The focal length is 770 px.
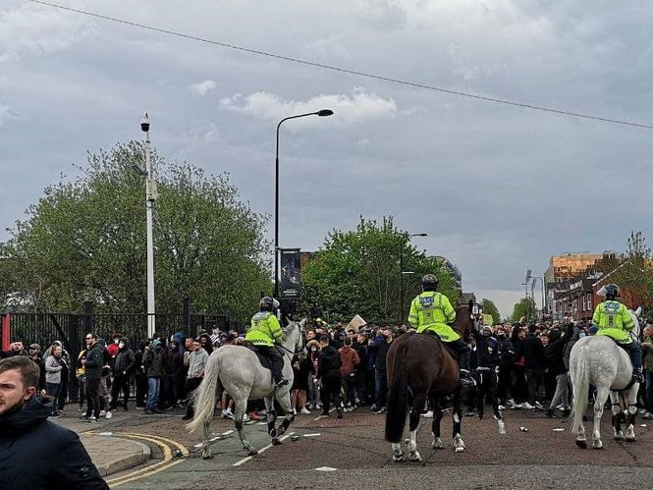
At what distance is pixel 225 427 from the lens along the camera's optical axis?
54.1ft

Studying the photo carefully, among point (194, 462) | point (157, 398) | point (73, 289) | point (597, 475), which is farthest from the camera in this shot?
point (73, 289)

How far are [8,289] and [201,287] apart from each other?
12.6m

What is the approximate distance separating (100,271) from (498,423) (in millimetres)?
25269

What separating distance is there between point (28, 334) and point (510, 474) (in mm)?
16103

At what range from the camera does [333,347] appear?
18815mm

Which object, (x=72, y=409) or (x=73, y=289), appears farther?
(x=73, y=289)

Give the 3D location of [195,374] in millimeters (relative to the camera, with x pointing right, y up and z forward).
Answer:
(-2965, -2953, 17454)

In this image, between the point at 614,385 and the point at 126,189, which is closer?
the point at 614,385

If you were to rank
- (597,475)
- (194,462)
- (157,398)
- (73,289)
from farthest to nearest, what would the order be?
(73,289)
(157,398)
(194,462)
(597,475)

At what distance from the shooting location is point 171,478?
10253 mm

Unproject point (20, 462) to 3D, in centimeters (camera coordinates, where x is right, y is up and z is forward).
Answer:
(-134, -95, 335)

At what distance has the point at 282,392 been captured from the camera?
42.9 feet

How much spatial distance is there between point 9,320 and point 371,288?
45.1 metres

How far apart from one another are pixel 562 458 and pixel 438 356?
2.26m

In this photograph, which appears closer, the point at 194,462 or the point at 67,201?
the point at 194,462

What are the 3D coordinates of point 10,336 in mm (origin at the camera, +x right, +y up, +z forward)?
(-8129, -2361, 19878)

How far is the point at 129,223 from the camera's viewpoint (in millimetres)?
36355

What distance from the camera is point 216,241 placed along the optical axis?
124 feet

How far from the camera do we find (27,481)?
3.33 metres

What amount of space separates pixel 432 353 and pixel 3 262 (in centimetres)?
3556

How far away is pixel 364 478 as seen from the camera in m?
9.56

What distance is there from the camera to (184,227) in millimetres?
37028
